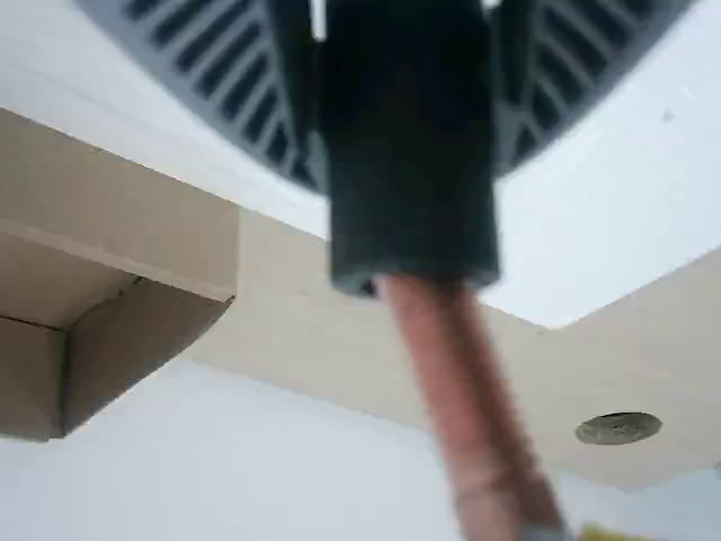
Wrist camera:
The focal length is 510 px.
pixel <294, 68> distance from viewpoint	8.3 cm
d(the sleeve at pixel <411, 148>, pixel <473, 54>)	2.2 cm
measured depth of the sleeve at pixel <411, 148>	8.3 cm
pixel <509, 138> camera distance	9.2 cm
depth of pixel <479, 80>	8.9 cm
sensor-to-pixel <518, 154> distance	9.5 cm
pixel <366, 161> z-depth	8.4 cm
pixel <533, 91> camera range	8.2 cm
